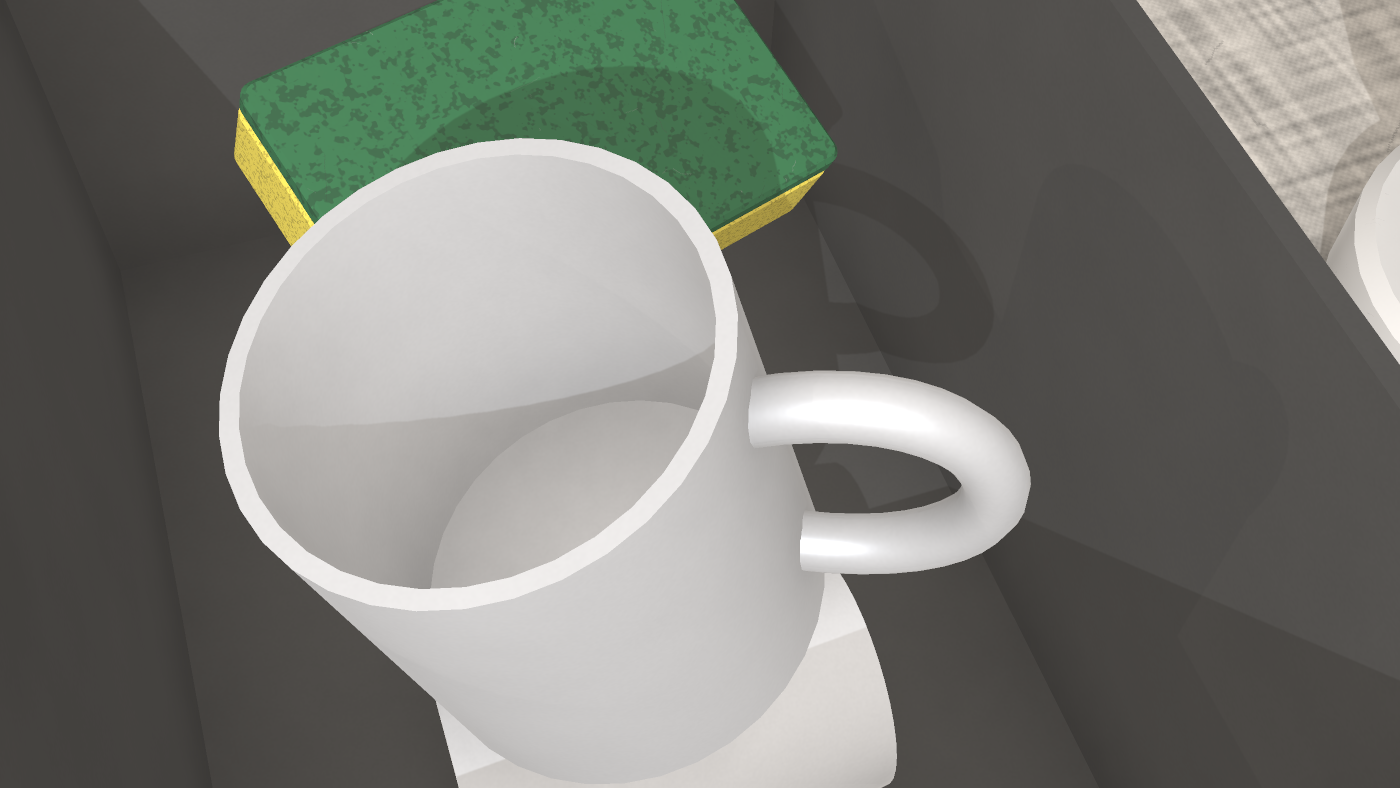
Which is the more distant of the mug at 536,421 and the point at 86,104?
the point at 86,104
Of the point at 1143,634 and the point at 817,485, which one is farther from the camera?
the point at 817,485
depth from camera for the point at 264,228
17.9 inches
How far does the point at 545,151 lie from the point of view of this shot?
9.3 inches
The point at 1363,301 — depth?
16.6 inches
Let me know whether the point at 550,388 is farther from the camera than 5.7 inches. Answer yes or no.
yes
How far is the mug at 536,421 located from the point at 550,388?
0.4 inches
